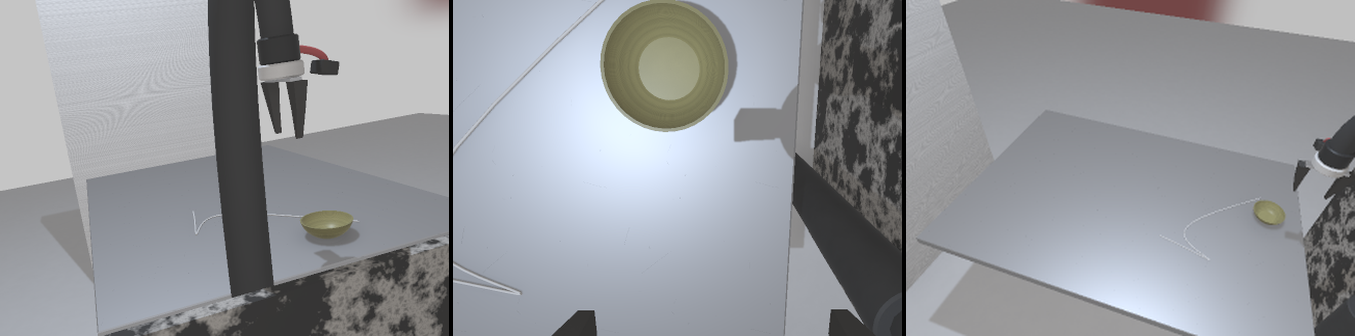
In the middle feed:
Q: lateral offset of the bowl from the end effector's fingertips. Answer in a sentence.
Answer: The TCP must translate sideways to align with the bowl, by 43 millimetres left.
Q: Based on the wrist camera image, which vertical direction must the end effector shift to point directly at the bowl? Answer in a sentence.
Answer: In this camera frame, the fingers aim at the bowl once they move up.
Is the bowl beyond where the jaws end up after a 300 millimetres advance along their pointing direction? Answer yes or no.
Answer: no
